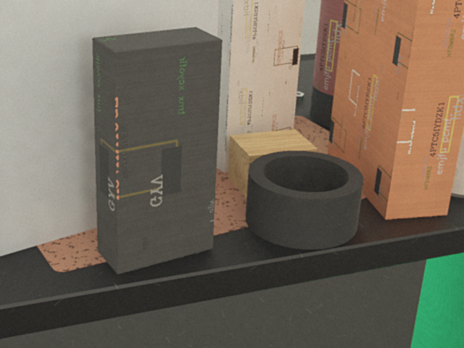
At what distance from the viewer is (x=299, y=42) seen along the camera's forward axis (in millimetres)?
785

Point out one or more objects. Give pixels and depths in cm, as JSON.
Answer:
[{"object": "box", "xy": [155, 144], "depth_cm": 58.1}]

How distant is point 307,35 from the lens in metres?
3.716

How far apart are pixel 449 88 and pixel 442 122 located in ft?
0.104

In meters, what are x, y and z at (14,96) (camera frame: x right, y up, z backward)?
(-0.163, 0.058, -0.583)

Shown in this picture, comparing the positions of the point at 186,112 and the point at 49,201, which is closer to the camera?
the point at 186,112

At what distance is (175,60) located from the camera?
0.562 meters

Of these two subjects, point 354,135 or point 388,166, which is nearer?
point 388,166

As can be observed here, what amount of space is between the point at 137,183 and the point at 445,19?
0.946 feet

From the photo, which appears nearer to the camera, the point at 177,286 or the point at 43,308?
the point at 43,308

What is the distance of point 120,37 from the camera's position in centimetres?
56.7

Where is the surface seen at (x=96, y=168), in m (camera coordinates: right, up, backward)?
(-0.105, 0.004, -0.605)

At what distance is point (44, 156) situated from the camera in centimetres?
61.8

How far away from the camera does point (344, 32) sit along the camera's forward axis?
2.588ft

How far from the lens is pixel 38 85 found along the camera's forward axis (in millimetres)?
592

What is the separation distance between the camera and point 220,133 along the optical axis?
2.562 feet

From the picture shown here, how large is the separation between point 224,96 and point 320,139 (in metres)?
0.170

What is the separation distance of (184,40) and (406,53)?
20.3 centimetres
